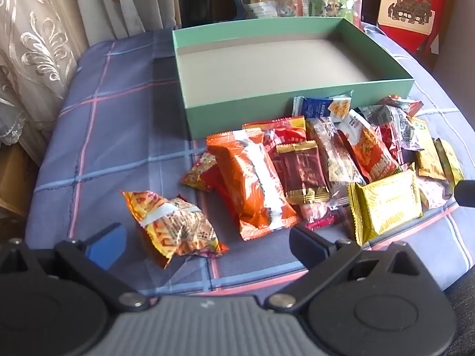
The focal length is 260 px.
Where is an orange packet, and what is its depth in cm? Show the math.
Location: (244, 164)
Edges: (232, 131), (272, 230)
Size in the image = sqrt((272 - 232)**2 + (230 - 131)**2) = 107 px
Real size ~ 11.1 cm
Depth = focal length * real size / size in the image = 260 * 11.1 / 107 = 27.0 cm
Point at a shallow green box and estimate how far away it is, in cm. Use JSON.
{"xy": [242, 72], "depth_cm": 41.3}
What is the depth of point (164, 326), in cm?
5.0
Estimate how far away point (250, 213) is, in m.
0.240
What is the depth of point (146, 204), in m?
0.214
